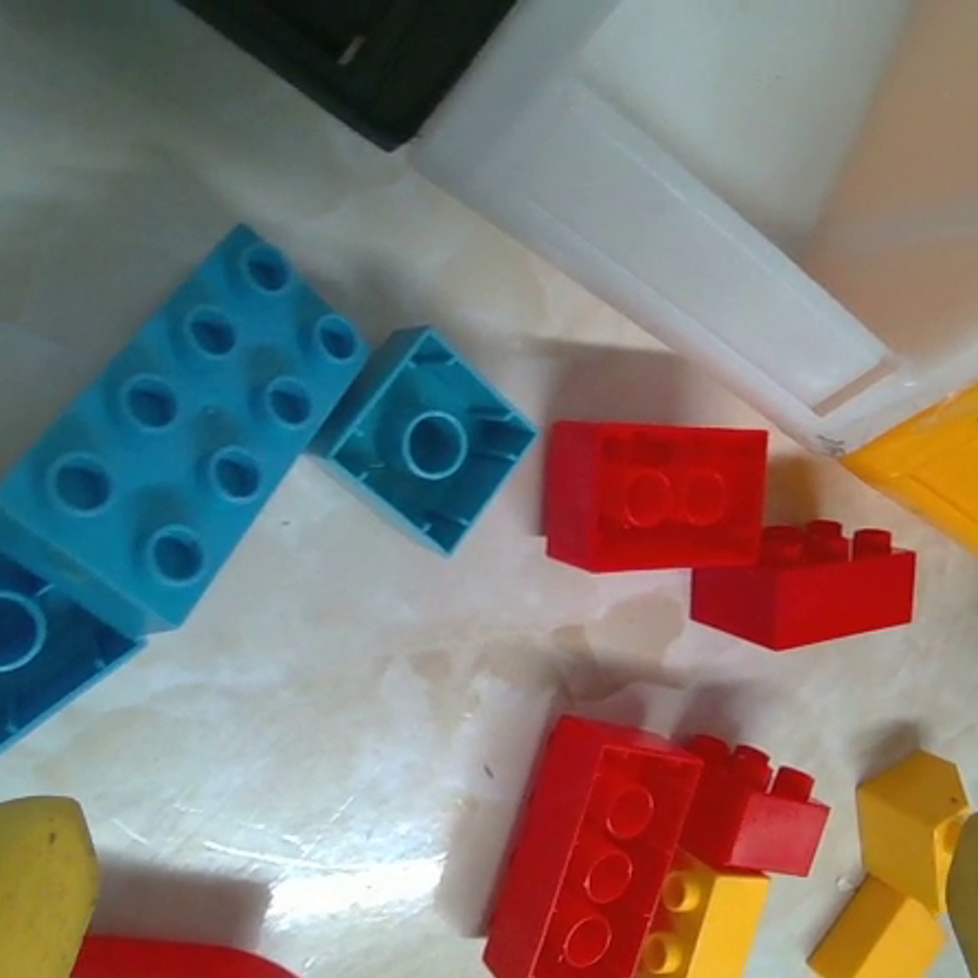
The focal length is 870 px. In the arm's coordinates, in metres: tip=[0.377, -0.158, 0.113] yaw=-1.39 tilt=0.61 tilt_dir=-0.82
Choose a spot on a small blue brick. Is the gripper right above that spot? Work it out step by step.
Small blue brick: at (422, 437)
Spot straight below the gripper: (282, 641)
Gap right in the image ≈ 0.024 m
Gap up in the image ≈ 0.042 m
Image right, in the arm's axes = (cos(yaw), sin(yaw)) = (cos(-1.39), sin(-1.39)) = (0.180, -0.984)
Image up, in the arm's axes = (-sin(yaw), cos(yaw)) = (0.984, 0.180)
Move = gap right × image right + gap up × image up = 0.024 × (0.180, -0.984) + 0.042 × (0.984, 0.180) = (0.046, -0.016) m
Target = tip + move = (0.377, -0.158) + (0.046, -0.016) = (0.423, -0.174) m
Length of the move = √(0.046² + (-0.016)²) = 0.049 m
Lined up (within 0.02 m)? 0.049 ≥ 0.02, so no
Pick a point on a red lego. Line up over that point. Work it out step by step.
Red lego: at (610, 790)
Spot straight below the gripper: (282, 641)
Gap right in the image ≈ 0.068 m
Gap up in the image ≈ -0.039 m
Image right, in the arm's axes = (cos(yaw), sin(yaw)) = (cos(-1.39), sin(-1.39)) = (0.180, -0.984)
Image up, in the arm's axes = (-sin(yaw), cos(yaw)) = (0.984, 0.180)
Move = gap right × image right + gap up × image up = 0.068 × (0.180, -0.984) + (-0.039) × (0.984, 0.180) = (-0.026, -0.074) m
Target = tip + move = (0.377, -0.158) + (-0.026, -0.074) = (0.351, -0.232) m
Length of the move = √((-0.026)² + (-0.074)²) = 0.078 m
Lined up before moving (within 0.02 m)? 0.078 ≥ 0.02, so no
